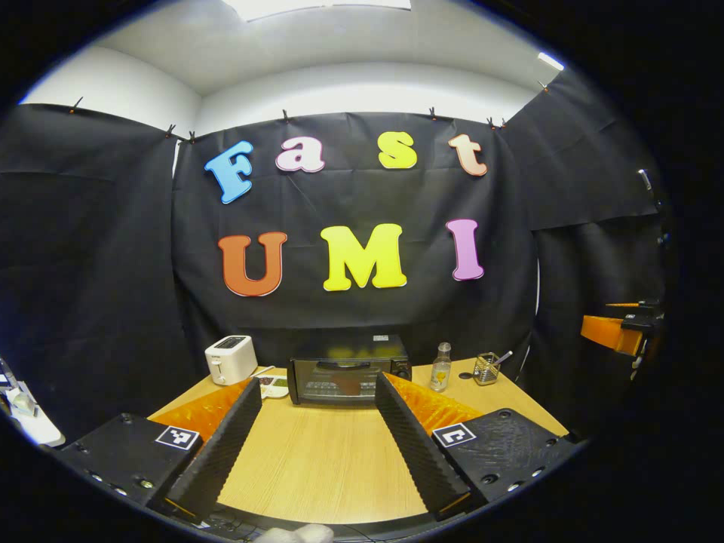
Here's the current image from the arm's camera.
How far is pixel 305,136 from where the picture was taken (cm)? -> 99.2 centimeters
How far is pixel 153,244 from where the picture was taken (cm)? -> 72.3 centimeters
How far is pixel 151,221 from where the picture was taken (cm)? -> 71.0 centimeters
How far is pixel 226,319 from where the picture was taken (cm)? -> 91.3 centimeters
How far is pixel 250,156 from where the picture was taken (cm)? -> 96.8 centimeters
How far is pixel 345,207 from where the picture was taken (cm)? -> 100.7 centimeters
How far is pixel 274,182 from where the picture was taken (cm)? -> 98.4 centimeters
